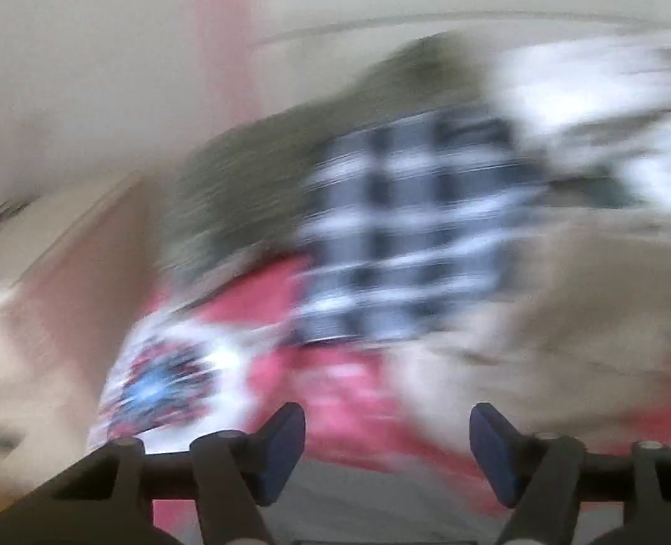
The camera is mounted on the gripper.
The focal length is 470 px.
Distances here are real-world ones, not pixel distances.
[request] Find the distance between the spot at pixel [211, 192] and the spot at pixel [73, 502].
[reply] 47.6 cm
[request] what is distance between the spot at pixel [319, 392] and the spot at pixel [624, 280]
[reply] 25.0 cm
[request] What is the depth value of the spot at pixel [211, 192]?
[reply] 51.0 cm
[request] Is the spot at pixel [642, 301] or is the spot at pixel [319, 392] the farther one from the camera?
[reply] The spot at pixel [319, 392]
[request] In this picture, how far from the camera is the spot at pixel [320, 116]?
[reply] 55.3 cm
